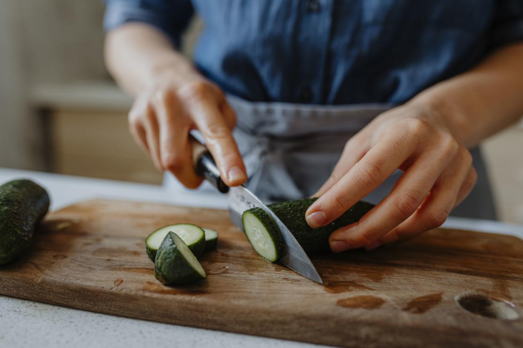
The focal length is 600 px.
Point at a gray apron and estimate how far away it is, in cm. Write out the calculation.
Position in the image: (316, 151)
Edges: (167, 174), (489, 187)
Size in pixels = sqrt((489 - 167)^2 + (187 - 174)^2) = 322 px
Actual size ≈ 29.4 cm
Distance = focal length * actual size / size in pixels = 600 * 29.4 / 322 = 54.8 cm
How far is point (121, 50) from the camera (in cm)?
59.0
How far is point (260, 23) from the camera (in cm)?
51.8
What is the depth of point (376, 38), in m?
0.505
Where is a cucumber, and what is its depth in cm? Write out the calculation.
Position in the image: (294, 226)
Edges: (245, 233), (373, 207)
Size in pixels = sqrt((373 - 245)^2 + (233 - 207)^2) = 131 px
Actual size ≈ 8.8 cm
Distance = focal length * actual size / size in pixels = 600 * 8.8 / 131 = 40.3 cm
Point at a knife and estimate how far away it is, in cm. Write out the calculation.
Position in the image: (248, 203)
Edges: (189, 135), (321, 282)
Size in pixels = sqrt((321 - 189)^2 + (282 - 135)^2) = 198 px
Actual size ≈ 14.6 cm
Distance = focal length * actual size / size in pixels = 600 * 14.6 / 198 = 44.2 cm
